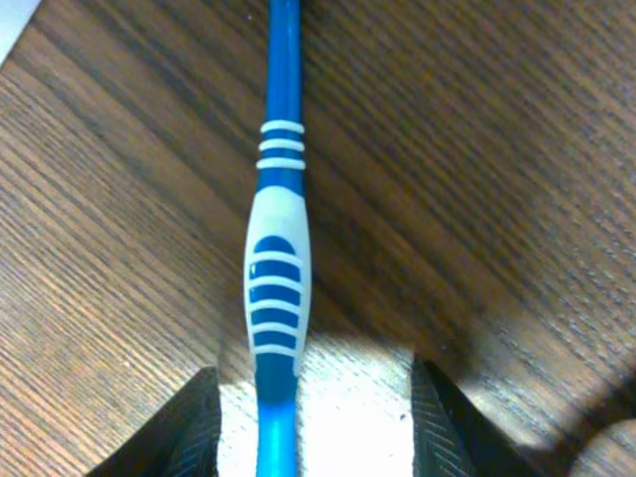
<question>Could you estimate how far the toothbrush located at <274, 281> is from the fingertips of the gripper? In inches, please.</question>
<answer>roughly 1.1 inches</answer>
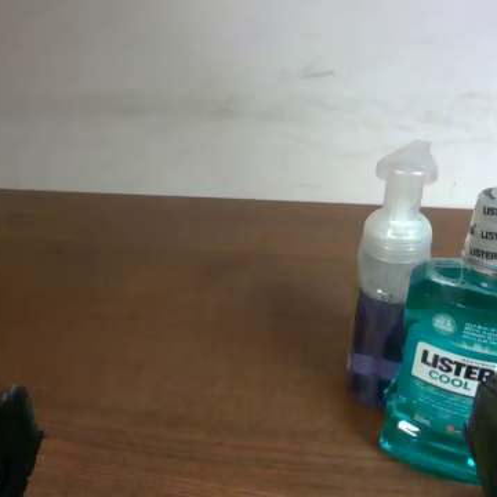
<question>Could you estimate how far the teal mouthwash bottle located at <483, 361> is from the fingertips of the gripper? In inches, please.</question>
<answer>roughly 6.6 inches</answer>
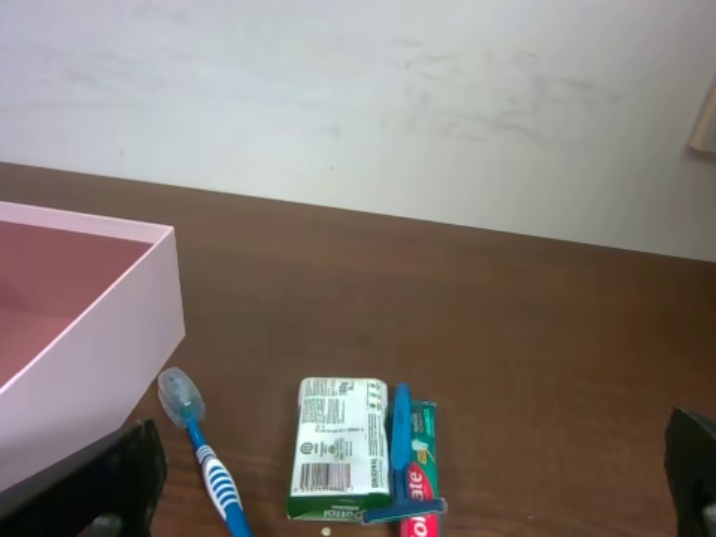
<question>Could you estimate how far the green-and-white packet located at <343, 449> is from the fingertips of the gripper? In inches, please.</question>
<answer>roughly 7.0 inches</answer>
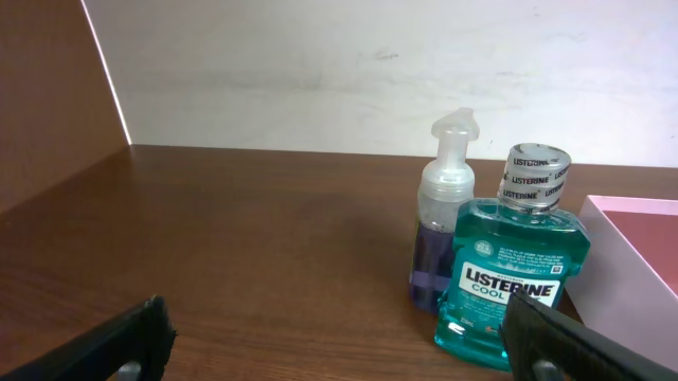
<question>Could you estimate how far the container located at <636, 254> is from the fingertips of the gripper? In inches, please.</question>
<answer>roughly 9.9 inches</answer>
